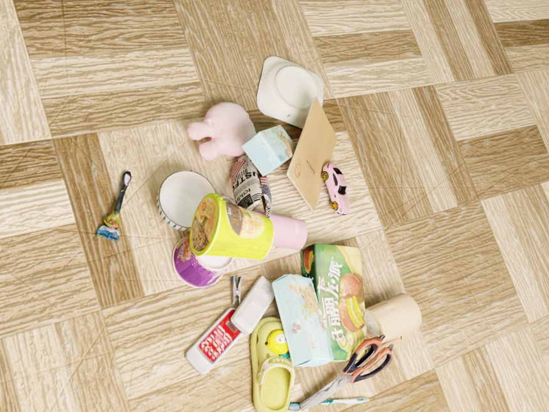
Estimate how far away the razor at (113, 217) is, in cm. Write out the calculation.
Edge pixels: (129, 171), (106, 239)
Real size across the view ≈ 13.4 cm
Size in pixels = √((129 − 106)² + (239 − 171)²) = 72 px
Focal length ≈ 580 px
Depth = focal length × real size / size in pixels = 580 × 13.4 / 72 = 107.9 cm
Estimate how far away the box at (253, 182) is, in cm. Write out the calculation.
Edge pixels: (245, 154), (255, 211)
Real size across the view ≈ 11.7 cm
Size in pixels = √((255 − 245)² + (211 − 154)²) = 58 px
Depth = focal length × real size / size in pixels = 580 × 11.7 / 58 = 117.0 cm
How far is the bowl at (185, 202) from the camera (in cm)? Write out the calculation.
Edge pixels: (199, 173), (165, 221)
Real size across the view ≈ 11.4 cm
Size in pixels = √((199 − 165)² + (221 − 173)²) = 59 px
Depth = focal length × real size / size in pixels = 580 × 11.4 / 59 = 112.1 cm
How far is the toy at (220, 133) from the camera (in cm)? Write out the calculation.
Edge pixels: (198, 149), (249, 116)
Real size across the view ≈ 12.7 cm
Size in pixels = √((249 − 198)² + (149 − 116)²) = 61 px
Depth = focal length × real size / size in pixels = 580 × 12.7 / 61 = 120.8 cm
